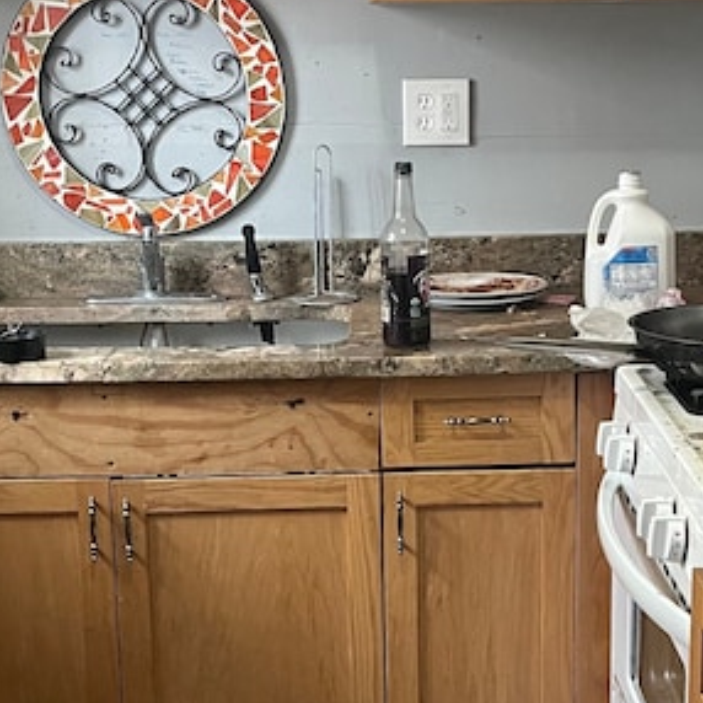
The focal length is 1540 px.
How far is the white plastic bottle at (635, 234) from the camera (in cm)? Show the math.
Edge pixels: (629, 171), (629, 315)
Real size ≈ 23.3 cm
Apparent size = 315 − 171 = 144 px
Distance = focal length × real size / apparent size = 1540 × 23.3 / 144 = 249.2 cm
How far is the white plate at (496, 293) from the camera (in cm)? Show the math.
Edge pixels: (429, 291), (548, 291)
Real size ≈ 20.8 cm
Apparent size = 548 − 429 = 119 px
Distance = focal length × real size / apparent size = 1540 × 20.8 / 119 = 269.2 cm
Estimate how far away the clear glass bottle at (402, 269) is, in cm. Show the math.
Edge pixels: (403, 161), (406, 353)
Real size ≈ 29.7 cm
Apparent size = √((406 − 403)² + (353 − 161)²) = 192 px
Distance = focal length × real size / apparent size = 1540 × 29.7 / 192 = 238.2 cm
